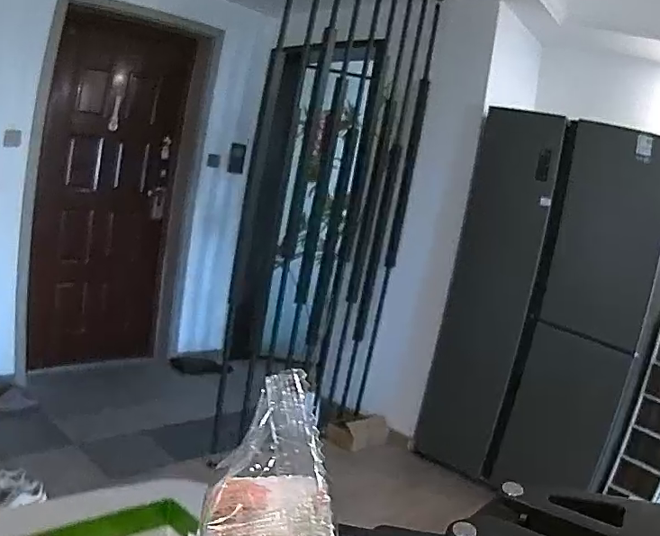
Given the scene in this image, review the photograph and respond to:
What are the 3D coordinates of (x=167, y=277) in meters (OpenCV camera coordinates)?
(-0.976, 0.035, 3.299)

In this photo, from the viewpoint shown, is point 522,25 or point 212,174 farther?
point 212,174

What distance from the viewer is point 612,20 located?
2.202 metres

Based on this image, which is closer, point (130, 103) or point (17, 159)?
point (17, 159)

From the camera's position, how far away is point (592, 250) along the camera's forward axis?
6.913 feet

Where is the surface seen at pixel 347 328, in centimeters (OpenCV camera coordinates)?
(8.0, 28.5, 263.9)

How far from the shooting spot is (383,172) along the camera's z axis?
2569mm

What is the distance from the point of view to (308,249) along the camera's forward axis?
7.946ft

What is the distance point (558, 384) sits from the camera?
2.187 meters

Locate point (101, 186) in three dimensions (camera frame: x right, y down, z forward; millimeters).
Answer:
(-1231, -508, 2908)

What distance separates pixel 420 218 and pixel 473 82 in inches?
28.11

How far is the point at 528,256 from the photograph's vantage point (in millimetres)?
2289

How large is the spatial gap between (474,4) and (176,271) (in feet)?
7.343

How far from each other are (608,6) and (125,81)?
242.5cm

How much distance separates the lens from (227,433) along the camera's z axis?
2323mm

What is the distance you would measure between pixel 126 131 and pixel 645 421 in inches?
117.74

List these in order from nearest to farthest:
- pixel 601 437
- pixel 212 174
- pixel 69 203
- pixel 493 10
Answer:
1. pixel 601 437
2. pixel 493 10
3. pixel 69 203
4. pixel 212 174

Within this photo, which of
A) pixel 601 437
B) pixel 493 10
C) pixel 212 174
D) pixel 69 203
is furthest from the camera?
pixel 212 174

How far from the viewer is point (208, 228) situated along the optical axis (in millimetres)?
3374

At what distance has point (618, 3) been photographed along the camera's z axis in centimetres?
204.5

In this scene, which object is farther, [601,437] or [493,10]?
[493,10]

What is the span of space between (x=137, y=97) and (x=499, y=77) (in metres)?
1.887

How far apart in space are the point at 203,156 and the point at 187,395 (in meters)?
1.400
